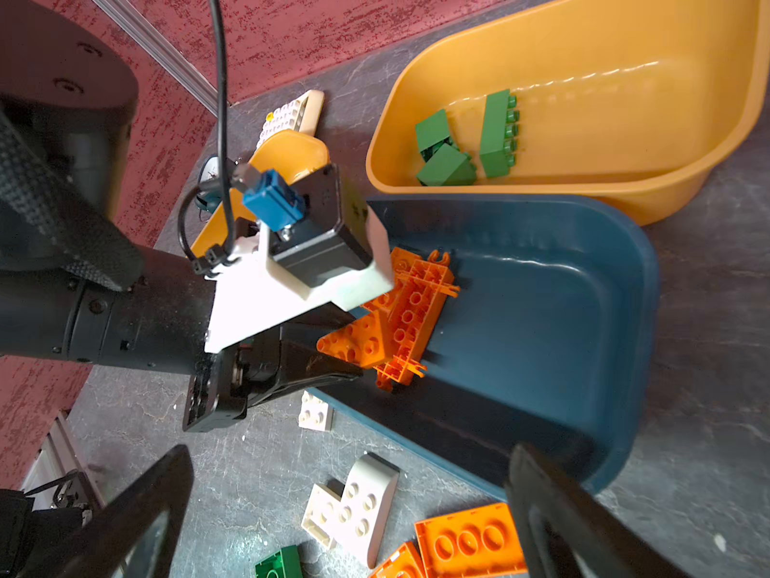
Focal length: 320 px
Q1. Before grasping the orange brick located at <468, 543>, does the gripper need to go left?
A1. no

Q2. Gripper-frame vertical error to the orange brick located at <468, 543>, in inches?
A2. 5.6 inches down

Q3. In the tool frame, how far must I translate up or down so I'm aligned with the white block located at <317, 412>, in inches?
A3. 5.8 inches down

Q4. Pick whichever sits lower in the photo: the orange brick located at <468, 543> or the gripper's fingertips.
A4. the orange brick located at <468, 543>

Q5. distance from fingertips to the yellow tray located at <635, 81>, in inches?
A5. 13.6 inches

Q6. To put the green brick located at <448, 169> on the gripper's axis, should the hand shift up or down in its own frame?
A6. up

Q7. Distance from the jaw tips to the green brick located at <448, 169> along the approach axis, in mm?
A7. 240 millimetres

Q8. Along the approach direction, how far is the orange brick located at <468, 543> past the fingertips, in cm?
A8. 5.4 centimetres

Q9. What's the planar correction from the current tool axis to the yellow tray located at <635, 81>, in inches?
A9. 9.0 inches right, 4.2 inches up

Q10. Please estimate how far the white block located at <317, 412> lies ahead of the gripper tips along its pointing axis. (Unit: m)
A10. 0.158 metres

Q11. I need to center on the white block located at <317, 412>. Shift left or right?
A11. left

